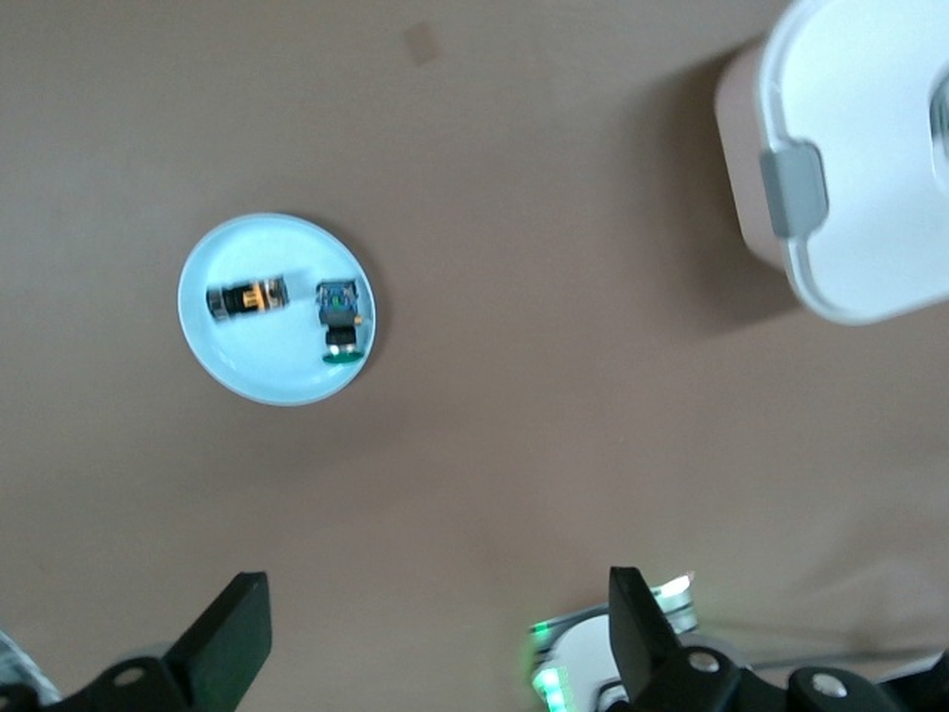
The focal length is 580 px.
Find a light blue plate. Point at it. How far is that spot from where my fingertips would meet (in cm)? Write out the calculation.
Where the fingertips would meet: at (443, 579), depth ≈ 16.4 cm
Light blue plate: at (264, 356), depth ≈ 57.5 cm
Ahead = object depth - fingertip depth = 57.5 - 16.4 = 41.1 cm
Right of the fingertips ≈ -20.5 cm
Down from the fingertips ≈ -6.8 cm
Straight-line distance = √(ahead² + right² + down²) = √(41.1² + (-20.5)² + (-6.8)²) = 46.4 cm
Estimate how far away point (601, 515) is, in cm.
65.2
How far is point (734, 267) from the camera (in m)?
0.564
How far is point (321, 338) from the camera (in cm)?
57.0
